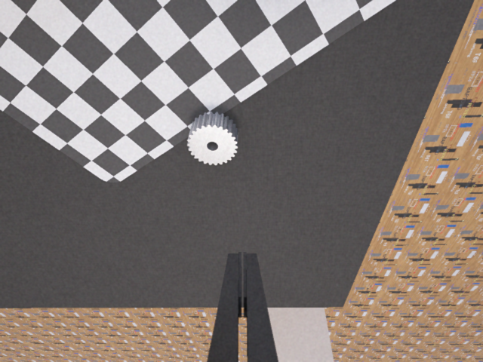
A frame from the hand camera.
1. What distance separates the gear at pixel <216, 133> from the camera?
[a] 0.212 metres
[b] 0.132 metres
a
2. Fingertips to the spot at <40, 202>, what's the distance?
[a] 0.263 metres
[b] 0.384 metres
a
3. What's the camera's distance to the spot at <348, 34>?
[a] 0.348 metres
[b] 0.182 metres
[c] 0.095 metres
b
